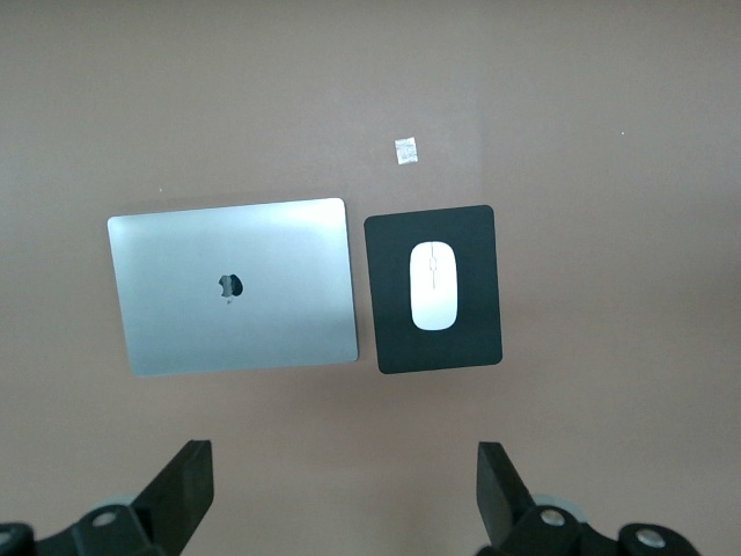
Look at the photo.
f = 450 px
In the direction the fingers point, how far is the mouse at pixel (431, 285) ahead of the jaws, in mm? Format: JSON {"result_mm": 411}
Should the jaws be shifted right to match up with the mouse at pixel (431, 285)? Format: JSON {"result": true}
